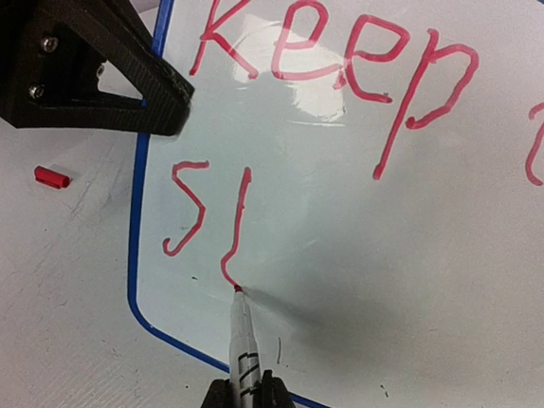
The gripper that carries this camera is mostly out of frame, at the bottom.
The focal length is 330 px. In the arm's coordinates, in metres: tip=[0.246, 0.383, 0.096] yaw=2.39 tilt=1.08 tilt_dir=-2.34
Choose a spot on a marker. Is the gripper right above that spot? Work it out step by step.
Marker: pixel (244, 365)
Spot straight below the gripper: (252, 393)
Error right in the picture ~ -0.003 m
Error up in the picture ~ 0.009 m
Picture right, in the arm's axes = (cos(yaw), sin(yaw)) = (cos(2.39), sin(2.39)) = (-0.731, 0.683)
Picture up, in the arm's axes = (-sin(yaw), cos(yaw)) = (-0.683, -0.731)
Move = error right * picture right + error up * picture up = -0.003 * (-0.731, 0.683) + 0.009 * (-0.683, -0.731) = (-0.004, -0.009) m
Target = tip + move = (0.246, 0.383) + (-0.004, -0.009) = (0.242, 0.374) m
Length of the move = sqrt((-0.004)**2 + (-0.009)**2) = 0.010 m
Lined up (within 0.02 m)? 0.010 < 0.02, so yes
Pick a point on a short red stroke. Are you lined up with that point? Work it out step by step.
Short red stroke: pixel (186, 165)
Spot straight below the gripper: (252, 393)
Error right in the picture ~ -0.025 m
Error up in the picture ~ 0.081 m
Picture right, in the arm's axes = (cos(yaw), sin(yaw)) = (cos(2.39), sin(2.39)) = (-0.731, 0.683)
Picture up, in the arm's axes = (-sin(yaw), cos(yaw)) = (-0.683, -0.731)
Move = error right * picture right + error up * picture up = -0.025 * (-0.731, 0.683) + 0.081 * (-0.683, -0.731) = (-0.037, -0.076) m
Target = tip + move = (0.246, 0.383) + (-0.037, -0.076) = (0.209, 0.307) m
Length of the move = sqrt((-0.037)**2 + (-0.076)**2) = 0.085 m
Lined up (within 0.02 m)? 0.085 >= 0.02, so no
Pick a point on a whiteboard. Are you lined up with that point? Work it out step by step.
Whiteboard: pixel (356, 173)
Spot straight below the gripper: (252, 393)
Error right in the picture ~ 0.034 m
Error up in the picture ~ 0.062 m
Picture right, in the arm's axes = (cos(yaw), sin(yaw)) = (cos(2.39), sin(2.39)) = (-0.731, 0.683)
Picture up, in the arm's axes = (-sin(yaw), cos(yaw)) = (-0.683, -0.731)
Move = error right * picture right + error up * picture up = 0.034 * (-0.731, 0.683) + 0.062 * (-0.683, -0.731) = (-0.067, -0.022) m
Target = tip + move = (0.246, 0.383) + (-0.067, -0.022) = (0.179, 0.361) m
Length of the move = sqrt((-0.067)**2 + (-0.022)**2) = 0.071 m
Lined up (within 0.02 m)? 0.071 >= 0.02, so no
